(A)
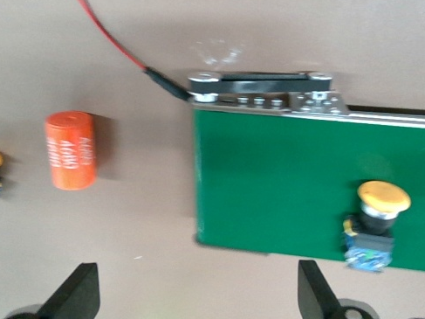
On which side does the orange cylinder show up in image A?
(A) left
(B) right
A
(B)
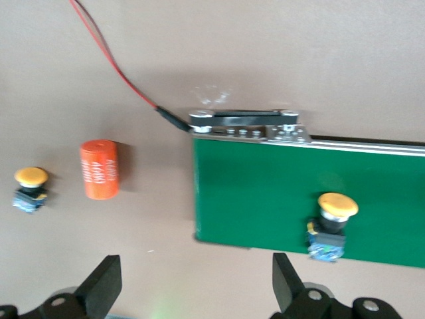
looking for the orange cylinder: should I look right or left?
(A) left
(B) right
A
